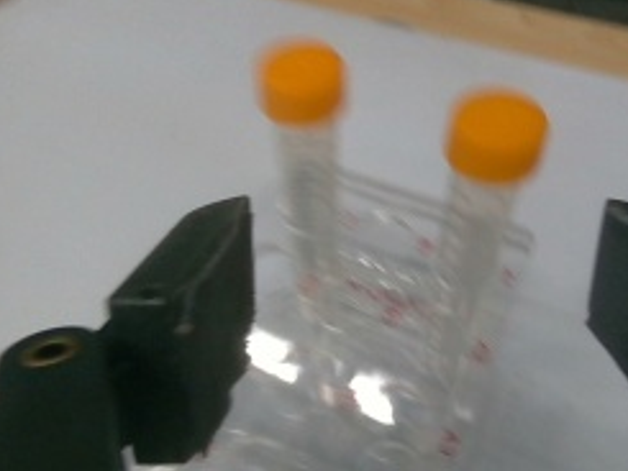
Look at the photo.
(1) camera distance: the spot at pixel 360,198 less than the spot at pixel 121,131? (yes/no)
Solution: Yes
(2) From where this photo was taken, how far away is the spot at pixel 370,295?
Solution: 228 mm
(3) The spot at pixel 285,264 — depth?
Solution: 242 mm
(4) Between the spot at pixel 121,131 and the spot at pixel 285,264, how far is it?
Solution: 129 mm
